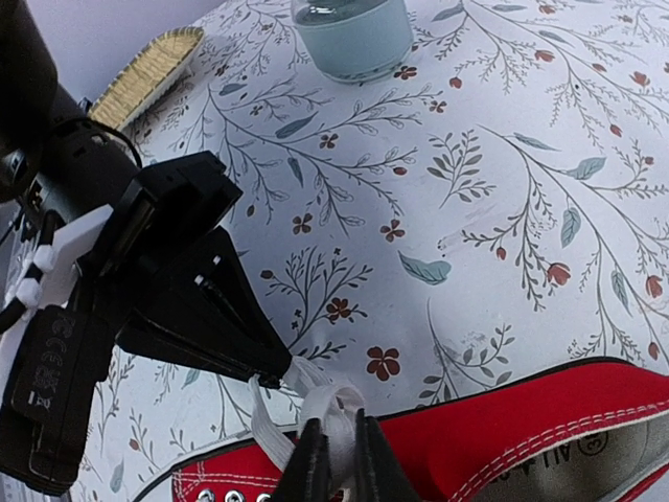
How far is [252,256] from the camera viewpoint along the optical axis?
211mm

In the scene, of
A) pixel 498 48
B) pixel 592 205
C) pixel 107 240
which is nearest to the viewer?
pixel 107 240

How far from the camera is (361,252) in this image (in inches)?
7.35

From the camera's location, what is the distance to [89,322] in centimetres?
8.4

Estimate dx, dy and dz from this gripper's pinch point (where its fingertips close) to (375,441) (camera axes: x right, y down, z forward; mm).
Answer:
(8, -6, -17)

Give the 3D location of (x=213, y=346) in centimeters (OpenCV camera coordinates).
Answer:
(-5.0, 4.0, 13.8)

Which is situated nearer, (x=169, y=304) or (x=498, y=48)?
(x=169, y=304)

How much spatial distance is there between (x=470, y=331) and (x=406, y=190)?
0.275ft

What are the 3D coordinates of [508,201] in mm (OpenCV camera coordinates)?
(89, -24, 169)

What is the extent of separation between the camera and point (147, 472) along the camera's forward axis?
0.173 meters

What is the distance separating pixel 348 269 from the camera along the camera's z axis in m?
0.185

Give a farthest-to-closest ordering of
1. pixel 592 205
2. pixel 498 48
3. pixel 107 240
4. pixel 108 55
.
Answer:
1. pixel 108 55
2. pixel 498 48
3. pixel 592 205
4. pixel 107 240

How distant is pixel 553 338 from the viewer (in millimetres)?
135

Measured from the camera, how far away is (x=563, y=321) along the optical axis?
136 millimetres

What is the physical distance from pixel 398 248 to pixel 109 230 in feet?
0.439

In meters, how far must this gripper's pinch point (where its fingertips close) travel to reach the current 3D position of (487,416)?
0.045

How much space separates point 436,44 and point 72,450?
1.007 feet

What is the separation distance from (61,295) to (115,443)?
16.2 centimetres

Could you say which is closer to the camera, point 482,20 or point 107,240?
point 107,240

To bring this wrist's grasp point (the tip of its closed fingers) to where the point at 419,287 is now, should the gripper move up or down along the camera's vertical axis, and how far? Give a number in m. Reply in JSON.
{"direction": "up", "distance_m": 0.034}

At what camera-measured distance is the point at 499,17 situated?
0.230 metres

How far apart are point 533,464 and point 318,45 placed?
0.263 m

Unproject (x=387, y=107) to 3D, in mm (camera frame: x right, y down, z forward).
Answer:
(34, -95, 225)

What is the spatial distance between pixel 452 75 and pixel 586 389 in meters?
0.211

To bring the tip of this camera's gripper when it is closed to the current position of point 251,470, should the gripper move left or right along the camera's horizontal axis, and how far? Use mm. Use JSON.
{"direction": "left", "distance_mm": 34}

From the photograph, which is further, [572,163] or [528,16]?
[528,16]

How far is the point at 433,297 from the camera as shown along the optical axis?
0.535ft
